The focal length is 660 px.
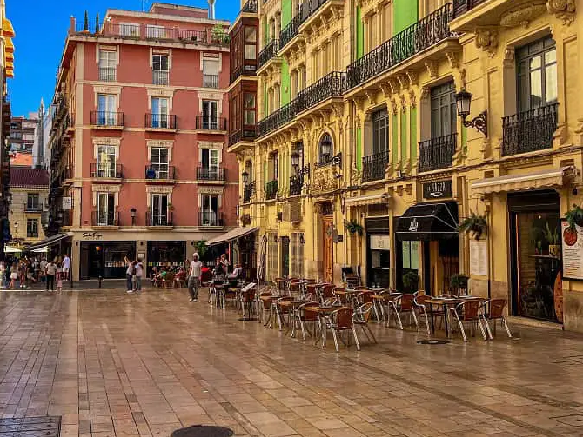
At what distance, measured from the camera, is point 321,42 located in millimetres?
26896

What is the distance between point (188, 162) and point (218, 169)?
7.14ft

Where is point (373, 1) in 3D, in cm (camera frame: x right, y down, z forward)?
(283, -754, 2287)

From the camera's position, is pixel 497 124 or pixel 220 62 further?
pixel 220 62

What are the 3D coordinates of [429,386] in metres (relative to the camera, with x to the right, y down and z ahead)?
(1.79, 2.19, 8.91)

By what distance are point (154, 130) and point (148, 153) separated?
1.56 metres

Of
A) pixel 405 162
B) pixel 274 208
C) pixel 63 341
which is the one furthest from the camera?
pixel 274 208

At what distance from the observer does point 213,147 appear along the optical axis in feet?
148

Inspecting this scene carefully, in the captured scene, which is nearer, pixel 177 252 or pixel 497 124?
pixel 497 124

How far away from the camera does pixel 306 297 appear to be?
1736 centimetres

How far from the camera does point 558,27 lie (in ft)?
47.6

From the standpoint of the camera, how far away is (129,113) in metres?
43.1

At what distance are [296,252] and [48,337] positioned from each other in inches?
650

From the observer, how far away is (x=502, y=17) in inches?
620

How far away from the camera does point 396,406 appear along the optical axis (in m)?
7.81

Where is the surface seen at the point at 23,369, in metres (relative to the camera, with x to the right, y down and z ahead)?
(-4.16, 2.35, 10.06)

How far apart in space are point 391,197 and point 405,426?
14609 mm

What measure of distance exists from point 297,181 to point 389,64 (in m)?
8.59

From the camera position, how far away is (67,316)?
18348 mm

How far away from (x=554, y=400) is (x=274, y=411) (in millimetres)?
3335

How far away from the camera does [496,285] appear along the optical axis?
53.8ft

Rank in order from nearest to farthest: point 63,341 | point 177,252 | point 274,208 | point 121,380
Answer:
point 121,380 < point 63,341 < point 274,208 < point 177,252

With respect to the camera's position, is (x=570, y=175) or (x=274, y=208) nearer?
(x=570, y=175)
